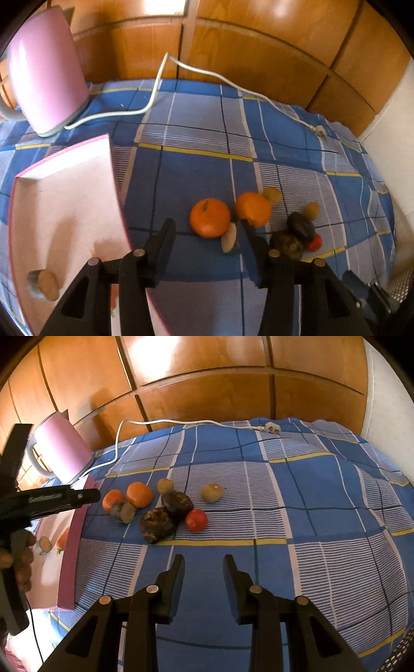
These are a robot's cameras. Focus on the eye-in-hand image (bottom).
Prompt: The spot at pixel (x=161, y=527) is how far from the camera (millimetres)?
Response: 177 millimeters

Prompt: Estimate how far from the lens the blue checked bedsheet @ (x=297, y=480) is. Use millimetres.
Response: 211 millimeters

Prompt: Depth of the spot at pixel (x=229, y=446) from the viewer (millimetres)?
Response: 292 millimeters

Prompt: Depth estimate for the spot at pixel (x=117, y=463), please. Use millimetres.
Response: 351 millimeters

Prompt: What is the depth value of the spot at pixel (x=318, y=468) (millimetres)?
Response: 206 millimeters

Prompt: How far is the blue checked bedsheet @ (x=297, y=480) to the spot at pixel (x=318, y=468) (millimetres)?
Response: 52 millimeters

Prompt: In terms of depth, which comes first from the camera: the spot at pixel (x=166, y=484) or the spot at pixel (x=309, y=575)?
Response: the spot at pixel (x=309, y=575)

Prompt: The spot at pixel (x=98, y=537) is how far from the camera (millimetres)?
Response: 209 millimeters

